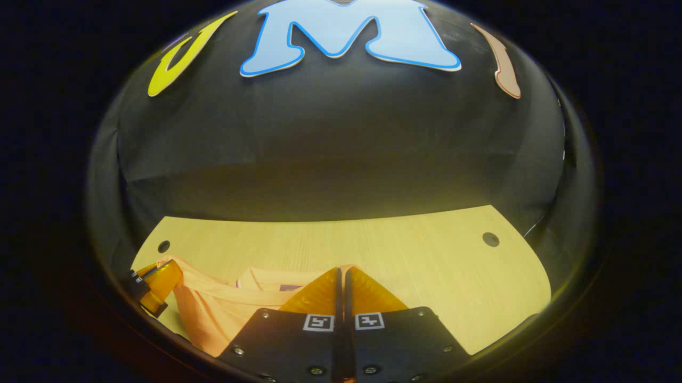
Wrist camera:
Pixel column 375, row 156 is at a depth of 10.9 in.
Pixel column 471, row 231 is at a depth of 12.4 in.
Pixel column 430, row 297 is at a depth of 7.8 in.
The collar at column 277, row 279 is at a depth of 9.3 in.
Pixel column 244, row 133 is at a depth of 9.2 in.
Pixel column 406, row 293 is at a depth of 8.4 in.
